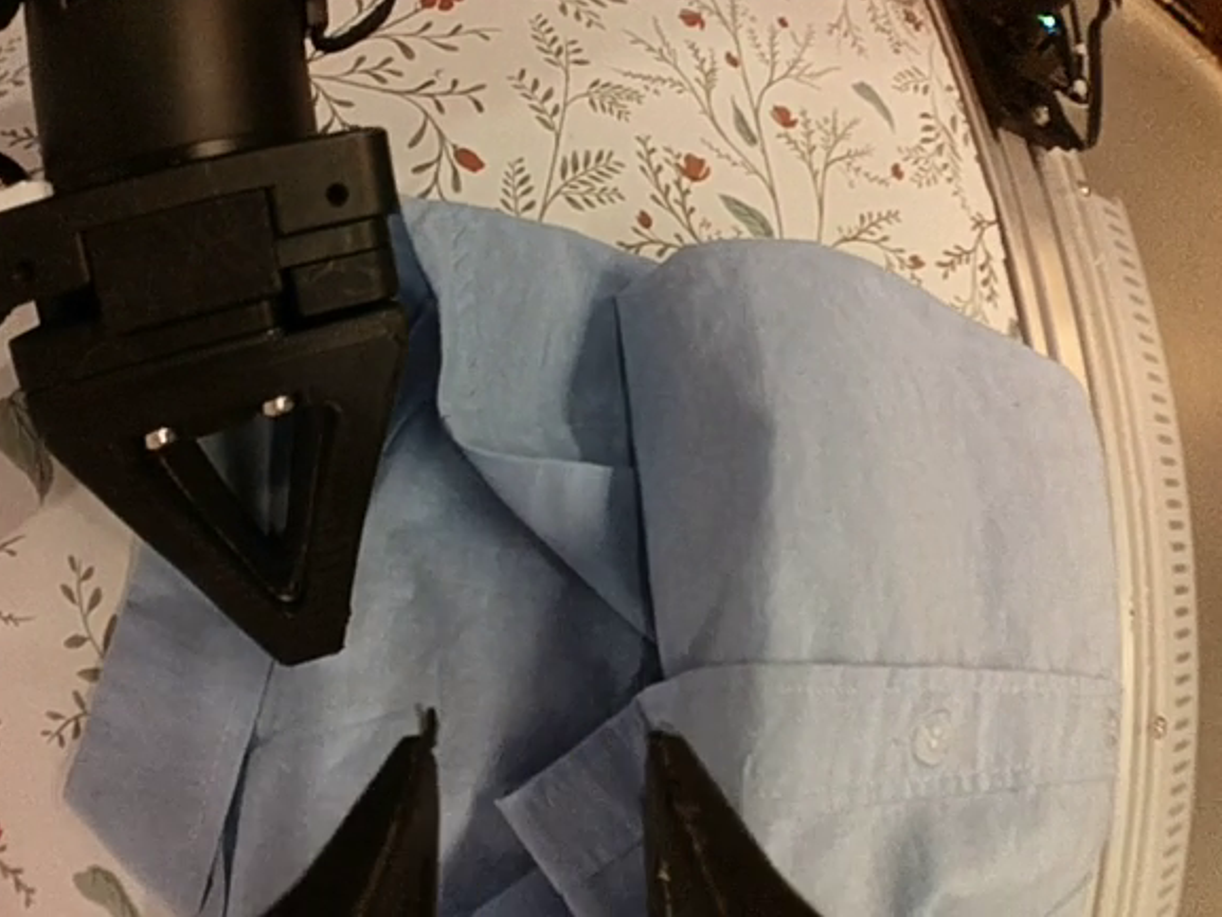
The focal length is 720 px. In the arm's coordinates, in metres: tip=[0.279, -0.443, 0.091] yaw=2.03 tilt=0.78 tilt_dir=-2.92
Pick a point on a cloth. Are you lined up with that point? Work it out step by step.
Cloth: pixel (740, 498)
Spot straight below the gripper: (469, 703)
Offset right in the image ~ 0.049 m
Offset up in the image ~ 0.046 m
Image right, in the arm's axes = (cos(yaw), sin(yaw)) = (cos(2.03), sin(2.03)) = (-0.443, 0.896)
Image up, in the arm's axes = (-sin(yaw), cos(yaw)) = (-0.896, -0.443)
Move = offset right * image right + offset up * image up = 0.049 * (-0.443, 0.896) + 0.046 * (-0.896, -0.443) = (-0.063, 0.024) m
Target = tip + move = (0.279, -0.443) + (-0.063, 0.024) = (0.216, -0.419) m
Length of the move = sqrt((-0.063)**2 + 0.024**2) = 0.067 m
Lined up (within 0.02 m)? 0.067 >= 0.02, so no
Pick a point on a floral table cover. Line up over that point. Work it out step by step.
Floral table cover: pixel (659, 79)
Spot straight below the gripper: (469, 703)
Offset right in the image ~ 0.066 m
Offset up in the image ~ 0.213 m
Image right, in the arm's axes = (cos(yaw), sin(yaw)) = (cos(2.03), sin(2.03)) = (-0.443, 0.896)
Image up, in the arm's axes = (-sin(yaw), cos(yaw)) = (-0.896, -0.443)
Move = offset right * image right + offset up * image up = 0.066 * (-0.443, 0.896) + 0.213 * (-0.896, -0.443) = (-0.220, -0.035) m
Target = tip + move = (0.279, -0.443) + (-0.220, -0.035) = (0.059, -0.478) m
Length of the move = sqrt((-0.220)**2 + (-0.035)**2) = 0.223 m
Lined up before moving (within 0.02 m)? 0.223 >= 0.02, so no
